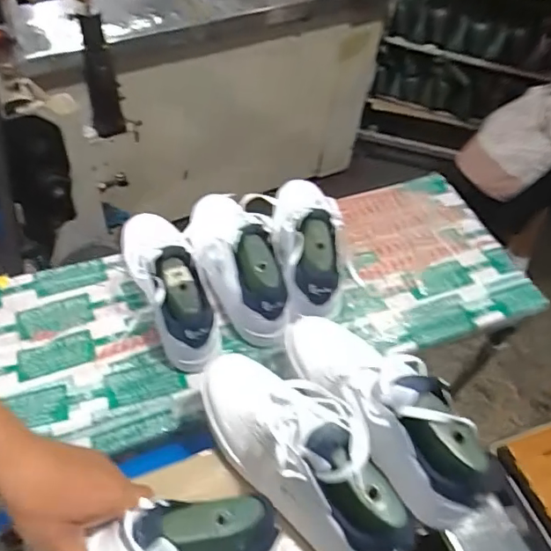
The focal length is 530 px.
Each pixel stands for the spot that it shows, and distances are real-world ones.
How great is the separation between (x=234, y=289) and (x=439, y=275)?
344 mm

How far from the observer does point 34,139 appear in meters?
0.94

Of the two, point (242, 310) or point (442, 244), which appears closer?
point (242, 310)

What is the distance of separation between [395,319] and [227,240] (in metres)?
0.29

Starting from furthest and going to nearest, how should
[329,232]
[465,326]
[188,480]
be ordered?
[465,326], [329,232], [188,480]

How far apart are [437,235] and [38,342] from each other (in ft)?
2.18

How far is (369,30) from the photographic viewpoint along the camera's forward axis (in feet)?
5.07

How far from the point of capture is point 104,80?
984 mm

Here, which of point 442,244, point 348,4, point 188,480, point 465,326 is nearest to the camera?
point 188,480

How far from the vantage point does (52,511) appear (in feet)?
1.24

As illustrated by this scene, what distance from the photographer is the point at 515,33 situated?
1.63 metres

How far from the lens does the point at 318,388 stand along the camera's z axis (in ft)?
1.83

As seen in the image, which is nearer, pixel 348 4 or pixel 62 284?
pixel 62 284

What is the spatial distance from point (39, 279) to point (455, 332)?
643 mm

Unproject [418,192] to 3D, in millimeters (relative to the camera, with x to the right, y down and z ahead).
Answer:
(256, -148, 979)

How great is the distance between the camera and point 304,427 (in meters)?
0.50

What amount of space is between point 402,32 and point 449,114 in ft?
1.05

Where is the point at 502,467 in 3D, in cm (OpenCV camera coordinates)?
(32.7, 28.0, 76.8)

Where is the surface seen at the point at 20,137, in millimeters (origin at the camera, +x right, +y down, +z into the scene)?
(-455, -245, 927)

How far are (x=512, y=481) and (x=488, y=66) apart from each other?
53.84 inches

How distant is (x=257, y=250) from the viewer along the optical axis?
2.340 ft

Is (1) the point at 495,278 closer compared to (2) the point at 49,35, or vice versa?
(1) the point at 495,278

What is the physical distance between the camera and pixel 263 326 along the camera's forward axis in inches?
28.65
